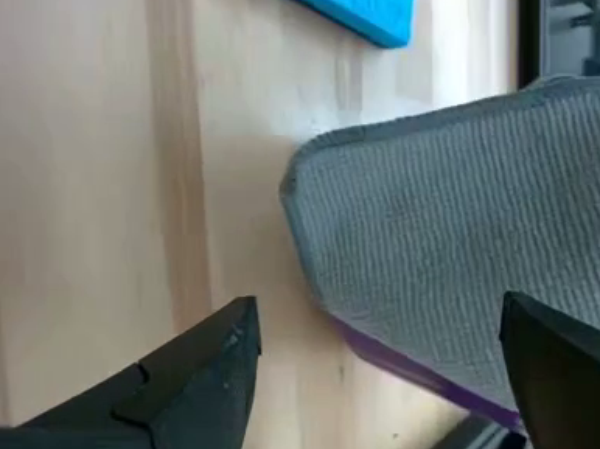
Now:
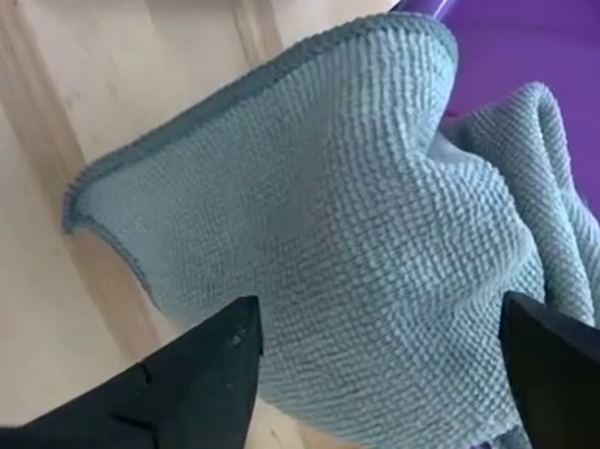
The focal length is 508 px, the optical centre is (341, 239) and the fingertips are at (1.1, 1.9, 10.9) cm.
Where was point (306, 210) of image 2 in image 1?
[574, 209]
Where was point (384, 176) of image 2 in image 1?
out of view
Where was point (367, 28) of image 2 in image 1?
out of view
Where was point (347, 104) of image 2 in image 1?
out of view
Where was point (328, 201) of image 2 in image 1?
out of view
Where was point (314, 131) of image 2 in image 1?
[587, 148]
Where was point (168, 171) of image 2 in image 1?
[394, 158]
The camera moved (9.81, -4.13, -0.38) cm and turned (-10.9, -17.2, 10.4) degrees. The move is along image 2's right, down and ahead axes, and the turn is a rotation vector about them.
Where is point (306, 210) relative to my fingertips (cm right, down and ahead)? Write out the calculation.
Same point in image 1: (574, 209)
Lens distortion: small
With the camera's turn undone = (574, 209) rotated by (10.9, 17.2, -10.4) degrees = (789, 21)
Shift in x = 789 − 306 = 483 px
Pixels from centre = 789 − 341 = 448 px
Depth = (focal length × move right − pixels from centre × move ahead) ÷ shift = (508 × 9.81 − 448 × (-0.38)) ÷ 483 = (4983.48 − (-170.24)) ÷ 483 = 5153.72 ÷ 483 = 10.7 cm
Right of the camera = (x − centre x) × depth ÷ focal length = (306 − 341) × 10.7 ÷ 508 = -0.7 cm
Down from the camera = (y − centre y) × depth ÷ focal length = (210 − 239) × 10.7 ÷ 508 = -0.6 cm
From the fingertips = (right, down, depth) − fingertips = (-0.7, -0.6, 10.7) − (1.1, 1.9, 10.9) = (-1.8, -2.5, -0.2) cm
Is that point where the fingertips would close? no
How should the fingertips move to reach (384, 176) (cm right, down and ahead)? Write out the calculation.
Same point in image 1: out of view, so can't triangulate
Estimated depth ≈ 10.3 cm
Right of the camera = (x − centre x) × depth ÷ focal length = (384 − 341) × 10.3 ÷ 508 = 0.9 cm
Down from the camera = (y − centre y) × depth ÷ focal length = (176 − 239) × 10.3 ÷ 508 = -1.3 cm
From the fingertips = (right, down, depth) − fingertips = (0.9, -1.3, 10.3) − (1.1, 1.9, 10.9) = (-0.2, -3.2, -0.6) cm
Is that point where the fingertips would close? no
